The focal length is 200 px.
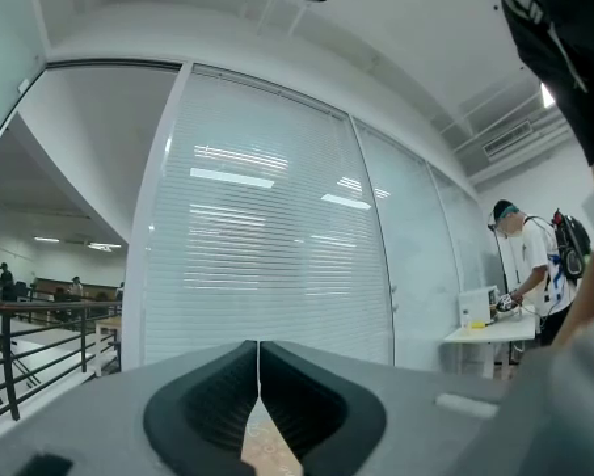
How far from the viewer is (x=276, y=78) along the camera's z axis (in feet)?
3.482

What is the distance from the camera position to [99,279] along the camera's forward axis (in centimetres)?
256.5

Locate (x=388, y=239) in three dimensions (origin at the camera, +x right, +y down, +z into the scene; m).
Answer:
(0.513, 0.005, 1.091)

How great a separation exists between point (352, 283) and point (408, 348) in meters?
0.553

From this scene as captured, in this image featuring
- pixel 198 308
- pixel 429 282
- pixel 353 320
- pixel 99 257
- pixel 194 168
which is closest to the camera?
pixel 198 308

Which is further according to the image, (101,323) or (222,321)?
(101,323)

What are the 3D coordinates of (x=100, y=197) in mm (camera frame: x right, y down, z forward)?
(-2310, -532, 1640)

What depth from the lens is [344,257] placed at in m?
0.881

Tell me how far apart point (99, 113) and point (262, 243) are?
2.104 m

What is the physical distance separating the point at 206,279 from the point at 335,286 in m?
0.507

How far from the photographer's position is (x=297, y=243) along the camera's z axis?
0.779 meters

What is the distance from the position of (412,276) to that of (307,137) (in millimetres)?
994

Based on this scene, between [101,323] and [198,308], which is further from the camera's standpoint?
[101,323]

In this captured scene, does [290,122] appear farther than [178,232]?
Yes

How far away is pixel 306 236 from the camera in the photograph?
812 mm

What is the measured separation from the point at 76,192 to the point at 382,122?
2.988m

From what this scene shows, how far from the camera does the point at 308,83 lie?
4.020 ft

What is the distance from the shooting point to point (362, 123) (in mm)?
1389

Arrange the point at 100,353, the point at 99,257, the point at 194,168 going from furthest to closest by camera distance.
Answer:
1. the point at 99,257
2. the point at 100,353
3. the point at 194,168

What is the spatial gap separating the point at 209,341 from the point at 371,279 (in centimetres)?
75.6

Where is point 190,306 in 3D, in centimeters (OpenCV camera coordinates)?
(-31.5, 20.8, 51.8)

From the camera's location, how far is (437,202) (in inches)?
67.25

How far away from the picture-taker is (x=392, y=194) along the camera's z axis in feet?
4.170
